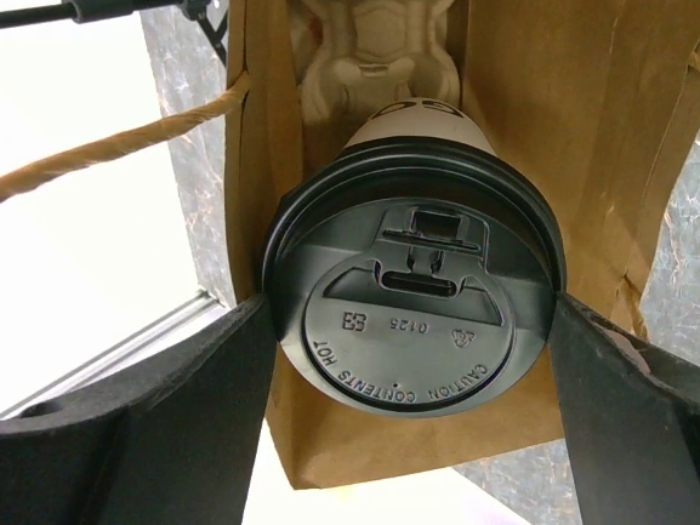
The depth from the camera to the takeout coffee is 13.9 cm.
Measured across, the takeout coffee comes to 8.4 cm.
